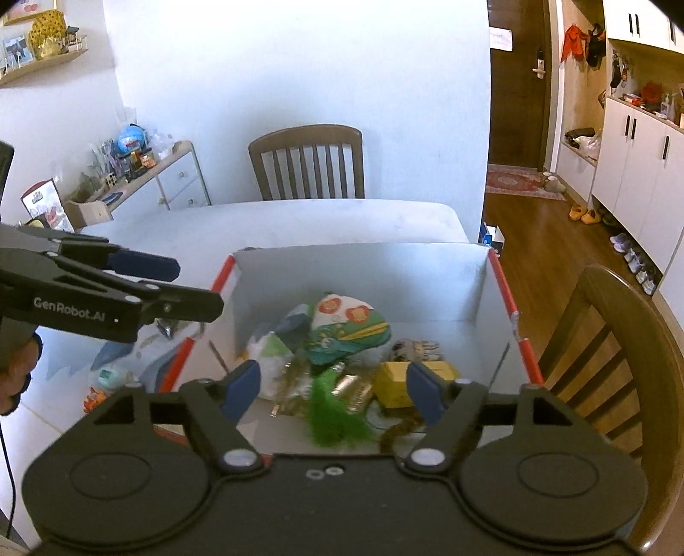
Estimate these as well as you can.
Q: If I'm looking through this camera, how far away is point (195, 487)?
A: 0.045 m.
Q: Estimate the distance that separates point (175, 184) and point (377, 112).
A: 0.878 m.
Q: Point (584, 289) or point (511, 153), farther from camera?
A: Point (511, 153).
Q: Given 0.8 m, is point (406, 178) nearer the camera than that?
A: Nope.
